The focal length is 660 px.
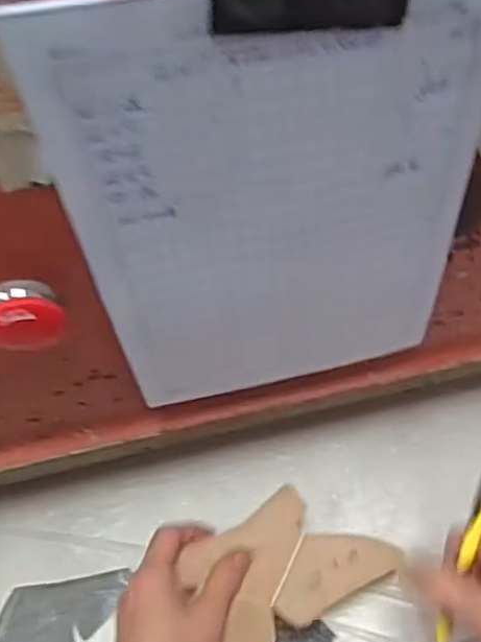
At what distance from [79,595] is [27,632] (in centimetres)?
4.3

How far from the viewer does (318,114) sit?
279 millimetres

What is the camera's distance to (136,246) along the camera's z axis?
1.038 feet

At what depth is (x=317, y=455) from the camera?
560mm

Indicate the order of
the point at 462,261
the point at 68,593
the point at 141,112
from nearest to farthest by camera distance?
the point at 141,112, the point at 462,261, the point at 68,593

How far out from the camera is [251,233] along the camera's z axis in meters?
0.33

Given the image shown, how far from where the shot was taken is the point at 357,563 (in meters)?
0.48

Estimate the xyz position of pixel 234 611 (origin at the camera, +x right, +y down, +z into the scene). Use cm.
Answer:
(-0.3, 20.1, 45.5)

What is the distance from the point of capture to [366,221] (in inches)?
13.32

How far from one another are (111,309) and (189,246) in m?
0.05

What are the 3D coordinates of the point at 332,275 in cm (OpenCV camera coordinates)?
(5.3, -2.6, 36.8)

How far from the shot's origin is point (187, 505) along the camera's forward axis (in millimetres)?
546

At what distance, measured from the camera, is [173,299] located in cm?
35.3

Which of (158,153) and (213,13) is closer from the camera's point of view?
(213,13)

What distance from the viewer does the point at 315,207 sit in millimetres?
319

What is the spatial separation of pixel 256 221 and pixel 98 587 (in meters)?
0.35

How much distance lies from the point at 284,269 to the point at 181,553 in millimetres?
241

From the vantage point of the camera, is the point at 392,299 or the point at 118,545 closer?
the point at 392,299

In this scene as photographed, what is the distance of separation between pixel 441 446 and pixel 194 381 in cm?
25.2

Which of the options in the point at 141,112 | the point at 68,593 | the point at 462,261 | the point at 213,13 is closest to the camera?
the point at 213,13

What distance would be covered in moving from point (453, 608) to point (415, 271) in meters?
0.21

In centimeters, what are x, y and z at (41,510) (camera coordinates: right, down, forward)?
(-16.2, 15.8, 56.5)

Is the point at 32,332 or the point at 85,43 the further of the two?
the point at 32,332
